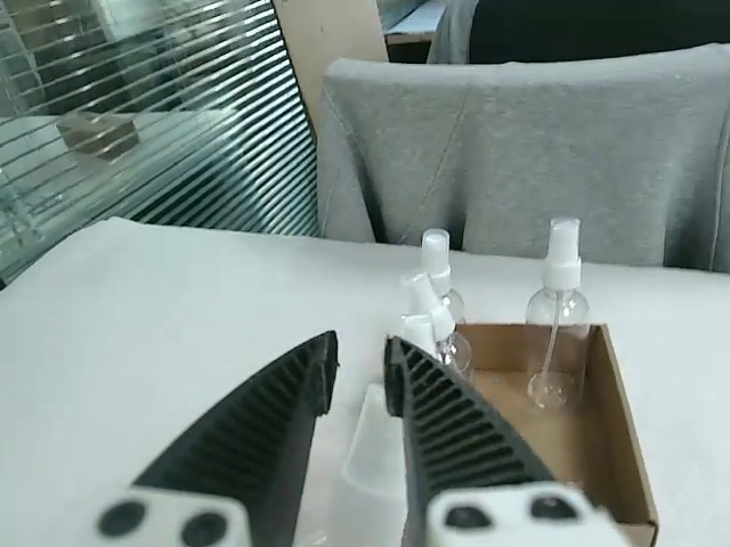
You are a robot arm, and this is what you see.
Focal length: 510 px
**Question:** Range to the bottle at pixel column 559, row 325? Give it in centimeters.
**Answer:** 34.2 cm

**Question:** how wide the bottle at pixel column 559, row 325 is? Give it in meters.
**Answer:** 0.039 m

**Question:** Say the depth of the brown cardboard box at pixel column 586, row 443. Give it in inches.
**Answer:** 14.0 in

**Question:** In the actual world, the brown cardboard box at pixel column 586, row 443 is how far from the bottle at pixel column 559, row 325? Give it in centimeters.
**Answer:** 8.7 cm

